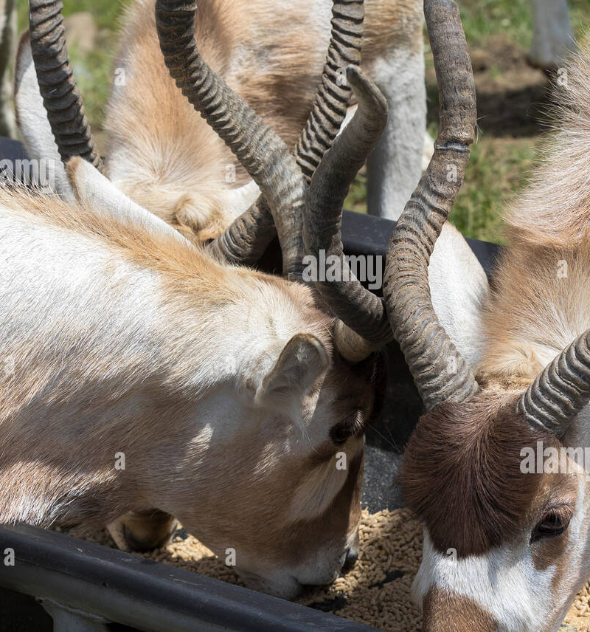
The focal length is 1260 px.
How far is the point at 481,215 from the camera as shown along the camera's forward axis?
6.23 metres

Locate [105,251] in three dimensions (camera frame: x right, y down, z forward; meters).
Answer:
(-0.46, -0.16, 3.11)

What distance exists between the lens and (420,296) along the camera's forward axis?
3065 mm

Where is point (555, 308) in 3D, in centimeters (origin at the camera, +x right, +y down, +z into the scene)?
(70, -2, 337)

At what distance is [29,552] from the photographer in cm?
289

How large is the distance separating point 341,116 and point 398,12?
3.95 feet

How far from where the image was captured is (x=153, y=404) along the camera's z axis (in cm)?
318

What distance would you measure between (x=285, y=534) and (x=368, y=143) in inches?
48.9

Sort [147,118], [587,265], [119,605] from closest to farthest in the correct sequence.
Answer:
[119,605], [587,265], [147,118]

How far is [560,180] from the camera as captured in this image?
3595 mm

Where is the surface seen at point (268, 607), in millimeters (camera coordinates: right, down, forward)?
(-56, 609, 2647)

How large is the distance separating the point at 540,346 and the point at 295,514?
2.70 feet

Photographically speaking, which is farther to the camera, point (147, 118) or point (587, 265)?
point (147, 118)

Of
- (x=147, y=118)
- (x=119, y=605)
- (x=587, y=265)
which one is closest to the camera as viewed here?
(x=119, y=605)

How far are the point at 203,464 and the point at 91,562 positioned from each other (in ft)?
1.85

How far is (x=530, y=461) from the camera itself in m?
2.94

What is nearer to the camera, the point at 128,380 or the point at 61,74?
the point at 128,380

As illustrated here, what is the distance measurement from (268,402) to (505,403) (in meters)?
0.60

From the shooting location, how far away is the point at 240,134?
3.64 m

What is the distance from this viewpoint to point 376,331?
10.6 feet

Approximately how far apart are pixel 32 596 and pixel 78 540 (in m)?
0.16

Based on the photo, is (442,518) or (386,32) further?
(386,32)

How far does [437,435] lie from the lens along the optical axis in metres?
3.02
